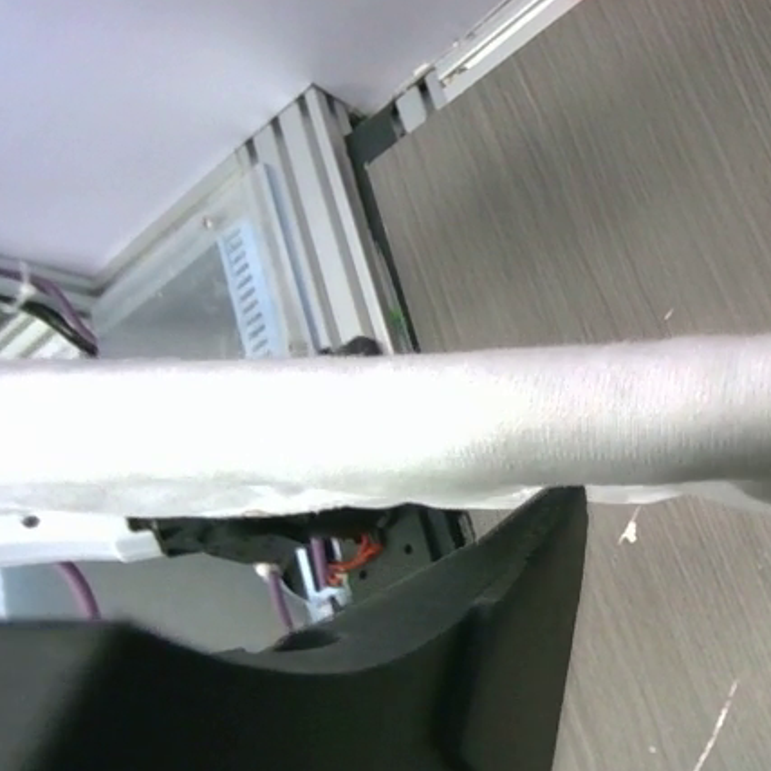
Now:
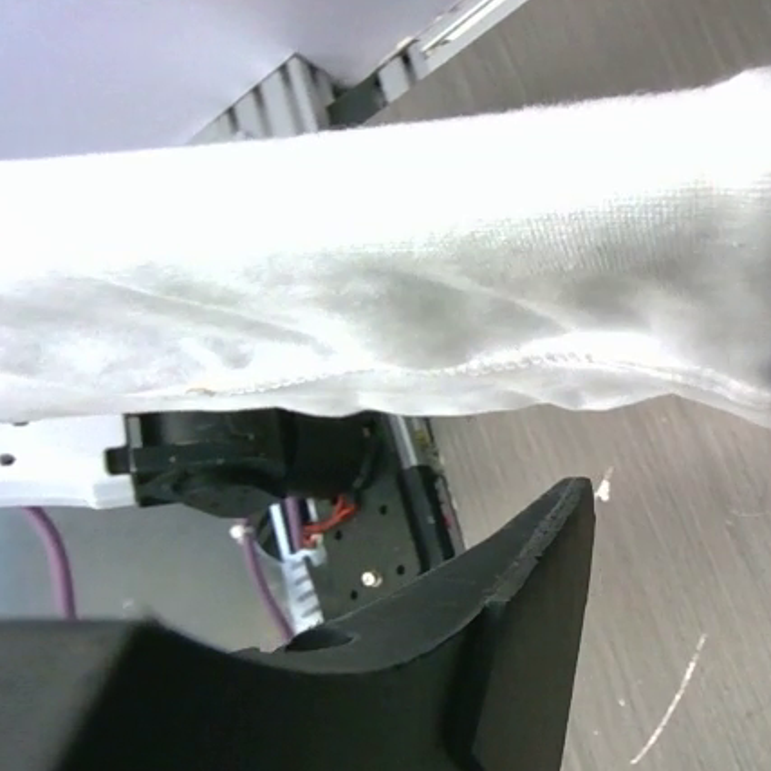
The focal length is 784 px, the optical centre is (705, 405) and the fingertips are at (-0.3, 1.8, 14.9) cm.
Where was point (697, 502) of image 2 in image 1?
[727, 545]
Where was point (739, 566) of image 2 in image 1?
out of view
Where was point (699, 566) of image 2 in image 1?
[730, 611]
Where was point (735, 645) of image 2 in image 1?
[769, 693]
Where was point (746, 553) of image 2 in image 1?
out of view
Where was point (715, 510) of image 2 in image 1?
[746, 553]
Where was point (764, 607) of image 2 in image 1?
out of view
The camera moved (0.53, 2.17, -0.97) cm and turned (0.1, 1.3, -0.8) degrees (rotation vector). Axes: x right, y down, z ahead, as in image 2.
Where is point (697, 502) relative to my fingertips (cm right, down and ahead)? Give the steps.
Same point in image 1: (727, 545)
Lens distortion: small
Without the rotation = (727, 545) rotated by (-0.1, -1.3, 0.8) degrees = (707, 547)
Disparity in y = 547 - 502 = 45 px
Pixels from centre = 547 - 405 = 142 px
Depth = (focal length * move down - pixels from centre * move ahead) / disparity = (784 * 2.17 - 142 * (-0.97)) / 45 = (1701.28 - (-137.74)) / 45 = 1839.02 / 45 = 40.9 cm
Right of the camera = (x - centre x) * depth / focal length = (697 - 705) * 40.9 / 784 = -0.4 cm
Down from the camera = (y - centre y) * depth / focal length = (502 - 405) * 40.9 / 784 = 5.1 cm
Offset = (right, down, depth) - fingertips = (-0.4, 5.1, 40.9) - (-0.3, 1.8, 14.9) = (-0.1, 3.3, 26.0) cm
Between the fingers? no
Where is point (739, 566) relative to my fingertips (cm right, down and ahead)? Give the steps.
Same point in image 1: out of view, so can't triangulate
Depth by eye: about 40.1 cm
Right of the camera = (x - centre x) * depth / focal length = (739 - 705) * 40.1 / 784 = 1.7 cm
Down from the camera = (y - centre y) * depth / focal length = (566 - 405) * 40.1 / 784 = 8.2 cm
Offset = (right, down, depth) - fingertips = (1.7, 8.2, 40.1) - (-0.3, 1.8, 14.9) = (2.0, 6.4, 25.2) cm
Between the fingers? no
